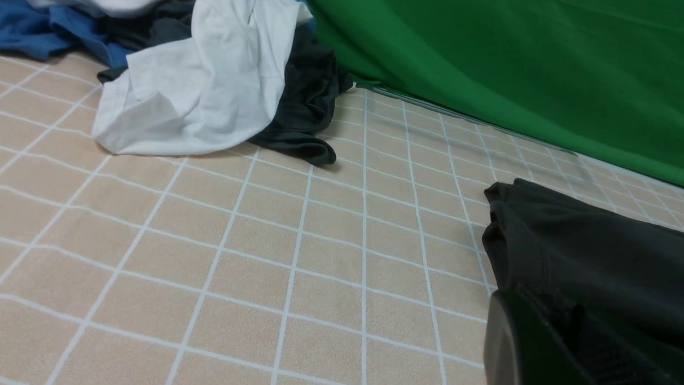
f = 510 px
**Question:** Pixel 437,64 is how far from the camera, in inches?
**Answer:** 25.0 in

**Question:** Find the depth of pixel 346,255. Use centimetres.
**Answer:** 35.1 cm

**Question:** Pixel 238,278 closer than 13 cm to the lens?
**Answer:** No

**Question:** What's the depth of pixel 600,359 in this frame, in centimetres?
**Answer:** 9.0 cm

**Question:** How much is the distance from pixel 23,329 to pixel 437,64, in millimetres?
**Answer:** 531 mm

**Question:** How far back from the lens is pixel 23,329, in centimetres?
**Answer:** 23.3 cm

